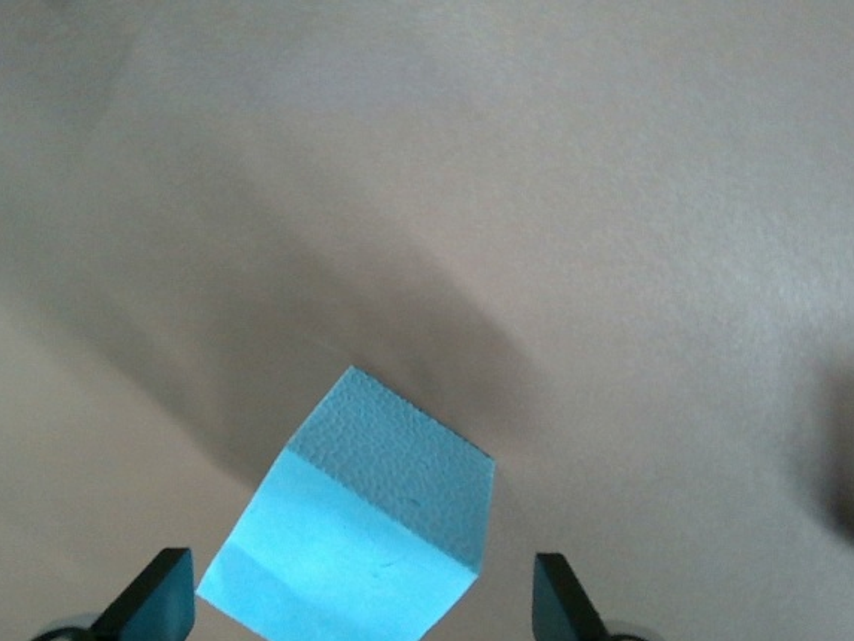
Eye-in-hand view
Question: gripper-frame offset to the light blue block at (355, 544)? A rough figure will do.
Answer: Seen from the gripper's frame, the fingertips reach the light blue block at (355, 544) by moving 0 cm to the left, 2 cm up and 2 cm back.

